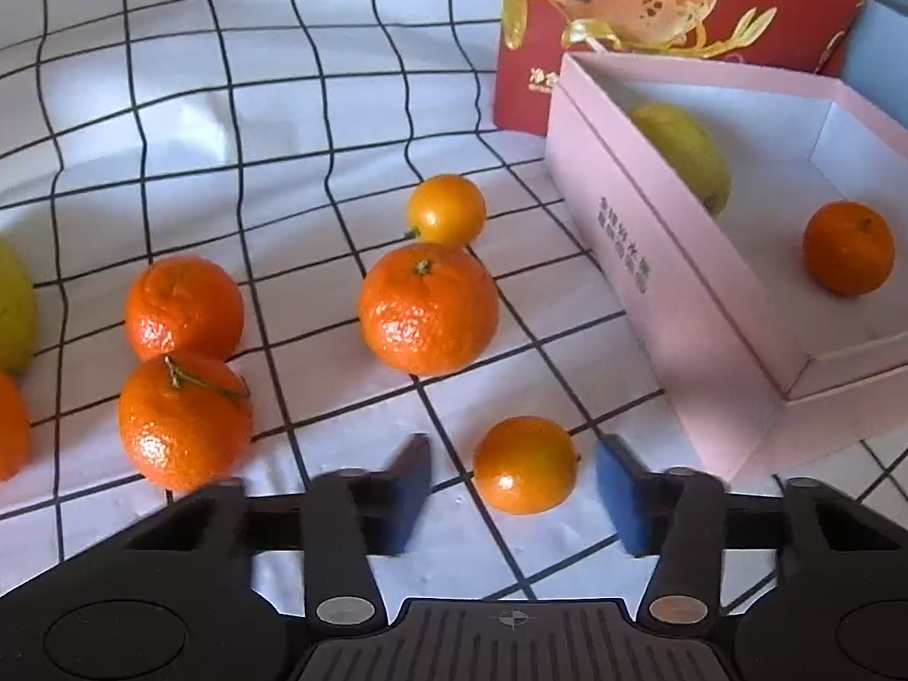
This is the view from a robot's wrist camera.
Suppose a robot must pull the white cloth @ (x=208, y=62), not push it, so it ends up further off-centre in the image. Which side of the white cloth @ (x=208, y=62) should the gripper hold, left or right? Return JSON.
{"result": "left"}

Sliding the small smooth round kumquat @ (x=447, y=211) straight sideways in the image until it meets the stemmed mandarin @ (x=183, y=420), which direction would it travel: right or left? Return JSON.
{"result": "left"}

If this photo were mirrored horizontally, would the stemmed mandarin @ (x=183, y=420) appear to the right or left of the small glossy mandarin @ (x=525, y=466)? Return JSON.
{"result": "right"}

